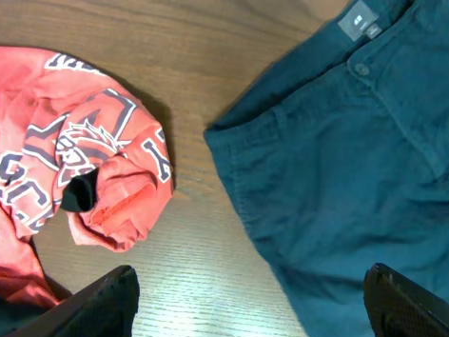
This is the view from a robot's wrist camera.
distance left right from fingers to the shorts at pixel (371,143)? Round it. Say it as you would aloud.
fourteen centimetres right
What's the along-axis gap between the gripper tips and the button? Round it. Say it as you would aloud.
thirty-one centimetres
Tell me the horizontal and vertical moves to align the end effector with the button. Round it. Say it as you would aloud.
thirteen centimetres right, two centimetres up
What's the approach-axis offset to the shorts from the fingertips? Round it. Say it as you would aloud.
twenty-seven centimetres
